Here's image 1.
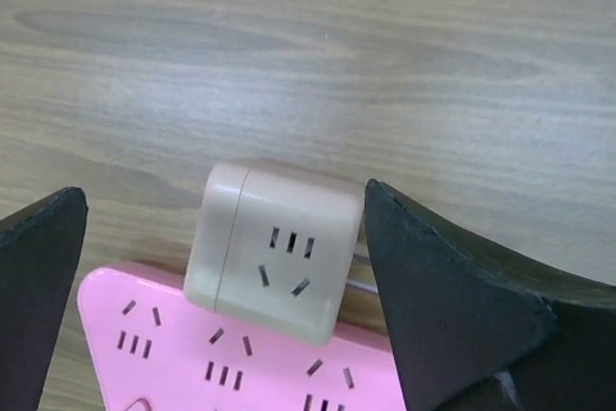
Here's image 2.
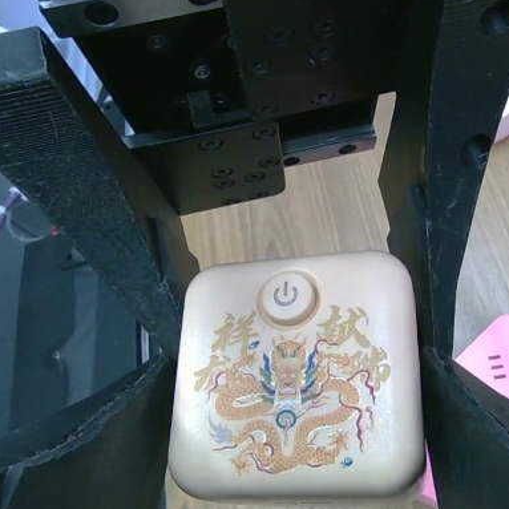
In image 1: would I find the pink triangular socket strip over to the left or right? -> Left.
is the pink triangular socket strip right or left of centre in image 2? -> Right.
